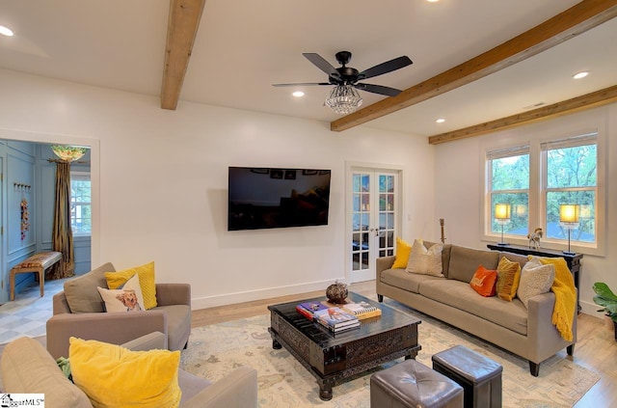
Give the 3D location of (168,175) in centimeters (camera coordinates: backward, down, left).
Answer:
(-388, -38, 182)

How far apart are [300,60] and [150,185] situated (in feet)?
7.96

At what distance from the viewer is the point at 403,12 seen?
7.07 feet

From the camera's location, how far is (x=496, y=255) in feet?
11.3

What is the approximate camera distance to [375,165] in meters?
5.48

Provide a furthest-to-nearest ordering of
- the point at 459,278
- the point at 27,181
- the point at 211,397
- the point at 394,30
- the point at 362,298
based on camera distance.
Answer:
the point at 27,181, the point at 459,278, the point at 362,298, the point at 394,30, the point at 211,397

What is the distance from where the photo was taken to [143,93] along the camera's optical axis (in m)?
3.71

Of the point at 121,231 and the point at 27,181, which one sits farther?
the point at 27,181

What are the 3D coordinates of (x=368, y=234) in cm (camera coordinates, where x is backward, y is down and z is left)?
(-551, 57, -111)

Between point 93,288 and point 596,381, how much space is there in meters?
4.20

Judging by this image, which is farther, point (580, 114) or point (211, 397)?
point (580, 114)

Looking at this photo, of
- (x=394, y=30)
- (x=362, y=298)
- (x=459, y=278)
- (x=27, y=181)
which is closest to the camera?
(x=394, y=30)

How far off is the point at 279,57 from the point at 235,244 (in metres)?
2.59

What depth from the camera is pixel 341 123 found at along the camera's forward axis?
4746 millimetres

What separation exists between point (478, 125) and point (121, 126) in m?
5.46

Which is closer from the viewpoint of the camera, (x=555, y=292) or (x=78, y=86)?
(x=555, y=292)

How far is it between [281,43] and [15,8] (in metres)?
1.90

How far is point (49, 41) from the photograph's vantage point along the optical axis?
8.37ft

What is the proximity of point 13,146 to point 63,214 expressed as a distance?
5.04 ft

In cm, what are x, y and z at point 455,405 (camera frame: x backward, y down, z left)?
(-169, 114, -84)

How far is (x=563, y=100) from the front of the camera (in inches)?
157

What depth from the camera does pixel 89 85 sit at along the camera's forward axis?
347cm

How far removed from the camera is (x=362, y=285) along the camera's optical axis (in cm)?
518
